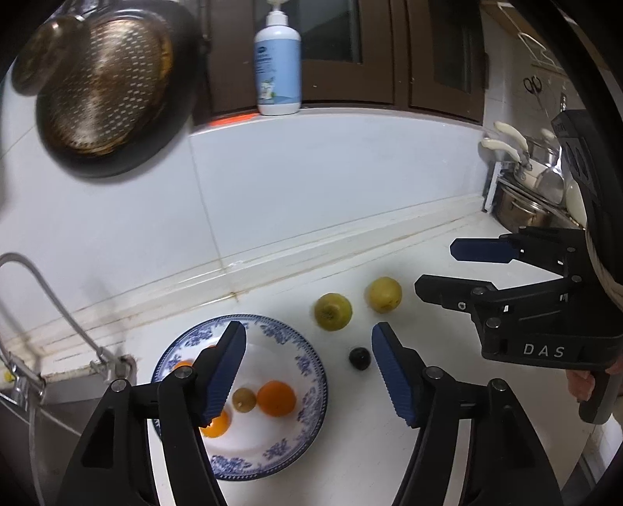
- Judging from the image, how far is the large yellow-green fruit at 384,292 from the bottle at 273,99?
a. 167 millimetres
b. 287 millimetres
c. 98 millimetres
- b
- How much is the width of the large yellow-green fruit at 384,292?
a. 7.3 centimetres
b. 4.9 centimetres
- b
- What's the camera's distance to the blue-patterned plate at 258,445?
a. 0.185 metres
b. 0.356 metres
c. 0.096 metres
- a
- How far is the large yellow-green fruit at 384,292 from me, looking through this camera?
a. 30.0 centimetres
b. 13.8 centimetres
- a
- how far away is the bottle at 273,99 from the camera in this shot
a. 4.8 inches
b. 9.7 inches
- b
